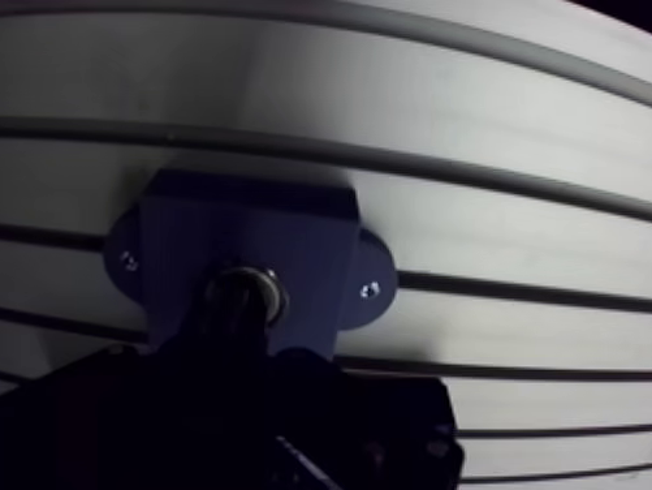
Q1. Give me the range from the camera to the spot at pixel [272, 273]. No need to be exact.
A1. approximately 17 cm

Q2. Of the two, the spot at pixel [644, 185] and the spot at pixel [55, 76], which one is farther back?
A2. the spot at pixel [644, 185]

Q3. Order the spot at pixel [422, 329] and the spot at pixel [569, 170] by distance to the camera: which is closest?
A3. the spot at pixel [569, 170]

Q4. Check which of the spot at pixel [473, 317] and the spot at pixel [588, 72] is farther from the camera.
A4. the spot at pixel [473, 317]

